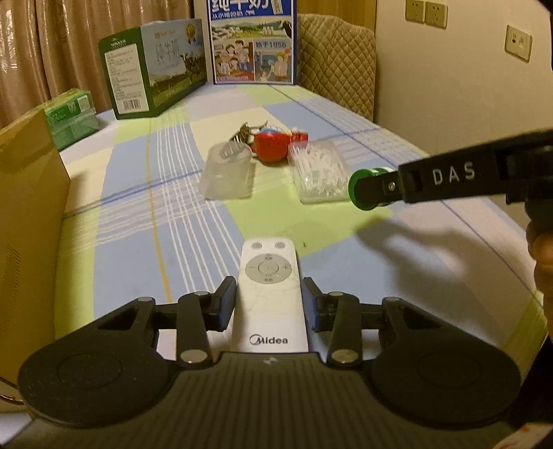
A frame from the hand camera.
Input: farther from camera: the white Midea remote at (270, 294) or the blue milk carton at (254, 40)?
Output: blue milk carton
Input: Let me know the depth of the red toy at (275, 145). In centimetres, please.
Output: 30
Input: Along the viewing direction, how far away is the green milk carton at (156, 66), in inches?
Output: 17
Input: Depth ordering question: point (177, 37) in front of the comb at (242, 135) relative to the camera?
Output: No.
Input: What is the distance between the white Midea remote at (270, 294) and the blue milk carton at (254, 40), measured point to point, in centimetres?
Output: 62
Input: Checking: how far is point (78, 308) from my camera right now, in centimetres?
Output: 17
